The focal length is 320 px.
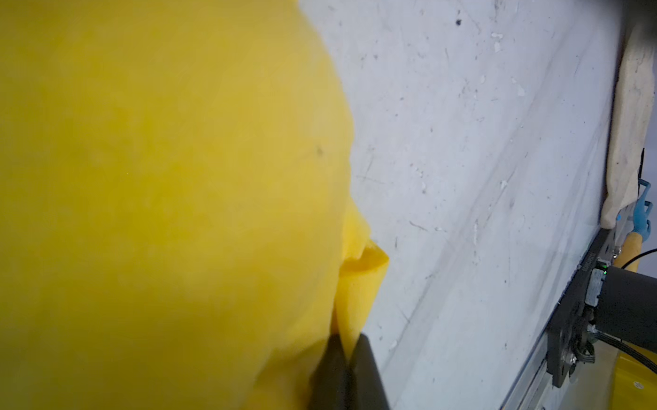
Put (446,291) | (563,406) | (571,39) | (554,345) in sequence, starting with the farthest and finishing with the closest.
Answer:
(563,406), (554,345), (571,39), (446,291)

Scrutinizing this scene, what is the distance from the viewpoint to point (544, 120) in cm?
18.2

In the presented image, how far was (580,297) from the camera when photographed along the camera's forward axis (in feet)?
0.952

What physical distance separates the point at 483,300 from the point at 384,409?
0.119m

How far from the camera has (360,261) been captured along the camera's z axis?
9.9 cm

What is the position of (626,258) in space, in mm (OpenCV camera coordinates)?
(403, 67, 407)

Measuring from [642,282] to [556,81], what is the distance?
0.755ft

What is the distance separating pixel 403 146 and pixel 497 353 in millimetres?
153

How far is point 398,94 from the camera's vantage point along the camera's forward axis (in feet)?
0.322

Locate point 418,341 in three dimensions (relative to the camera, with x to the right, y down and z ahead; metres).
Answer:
(0.037, 0.051, 0.133)

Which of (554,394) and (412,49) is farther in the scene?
(554,394)

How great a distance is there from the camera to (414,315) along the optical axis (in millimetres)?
127

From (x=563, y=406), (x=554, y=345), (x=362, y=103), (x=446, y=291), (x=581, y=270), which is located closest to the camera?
(x=362, y=103)

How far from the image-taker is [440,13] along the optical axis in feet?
0.339

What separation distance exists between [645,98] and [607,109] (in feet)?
0.323

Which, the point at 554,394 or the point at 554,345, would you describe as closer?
the point at 554,345

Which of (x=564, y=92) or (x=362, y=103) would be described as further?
(x=564, y=92)

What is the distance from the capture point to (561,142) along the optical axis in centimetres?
20.8

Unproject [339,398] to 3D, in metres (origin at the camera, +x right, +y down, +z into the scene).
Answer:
(0.003, 0.039, 0.074)

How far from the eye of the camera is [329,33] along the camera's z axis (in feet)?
0.256

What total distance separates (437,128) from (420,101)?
0.014 metres

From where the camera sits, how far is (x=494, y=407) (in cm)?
20.3

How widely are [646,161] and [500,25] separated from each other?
0.539 m
